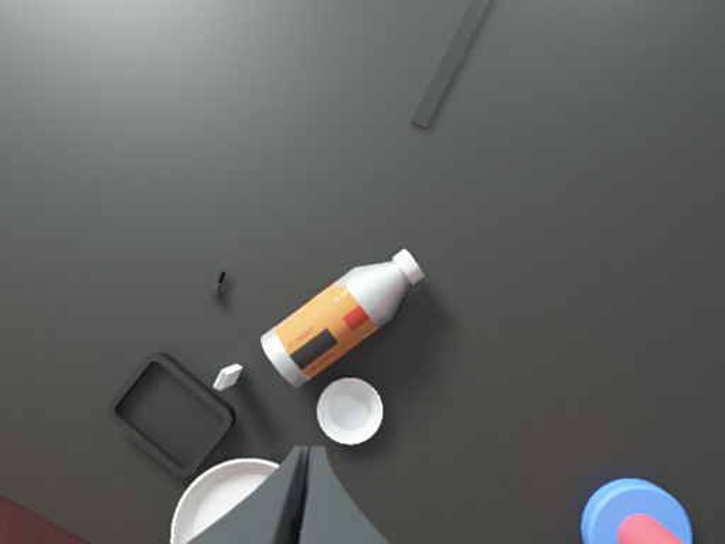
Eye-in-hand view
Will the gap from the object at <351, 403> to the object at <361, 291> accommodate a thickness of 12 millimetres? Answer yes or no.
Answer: Yes
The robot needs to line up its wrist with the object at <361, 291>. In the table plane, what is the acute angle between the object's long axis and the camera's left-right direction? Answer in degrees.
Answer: Approximately 36 degrees
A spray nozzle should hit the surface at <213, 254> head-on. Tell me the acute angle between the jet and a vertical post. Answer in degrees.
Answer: Approximately 0 degrees
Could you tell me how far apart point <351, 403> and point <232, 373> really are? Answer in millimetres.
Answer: Approximately 113 millimetres
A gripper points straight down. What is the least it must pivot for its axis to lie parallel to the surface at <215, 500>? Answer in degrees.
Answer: Approximately 90 degrees
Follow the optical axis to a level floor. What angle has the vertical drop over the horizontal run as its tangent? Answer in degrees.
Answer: Approximately 86 degrees
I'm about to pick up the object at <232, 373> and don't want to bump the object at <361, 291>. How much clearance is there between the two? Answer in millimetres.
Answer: Approximately 37 millimetres
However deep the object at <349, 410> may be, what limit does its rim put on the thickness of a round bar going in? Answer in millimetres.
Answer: Approximately 57 millimetres
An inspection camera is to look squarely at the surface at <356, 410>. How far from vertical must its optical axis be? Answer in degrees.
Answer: Approximately 0 degrees
